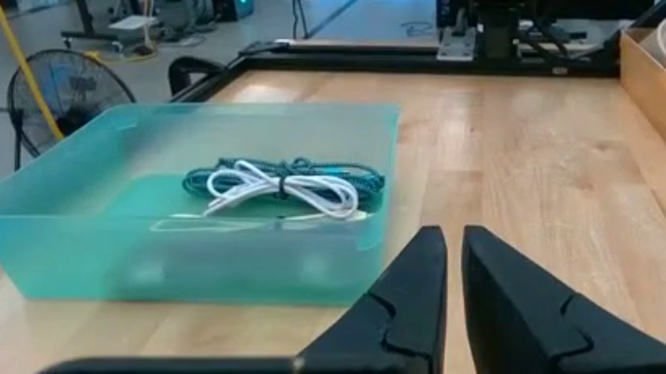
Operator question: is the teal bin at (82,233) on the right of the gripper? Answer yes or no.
no
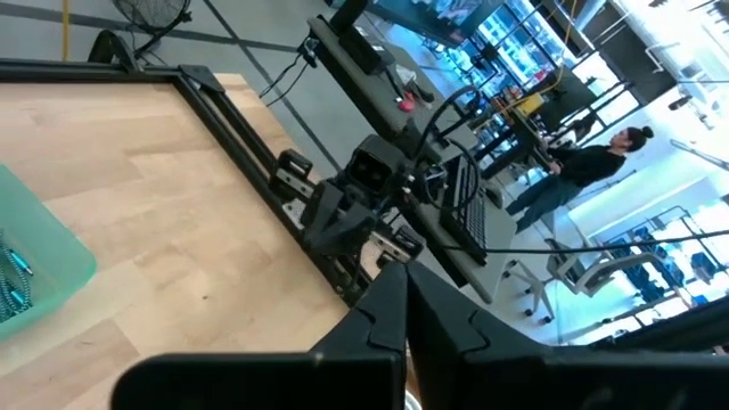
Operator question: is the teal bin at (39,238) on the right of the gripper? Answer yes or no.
no
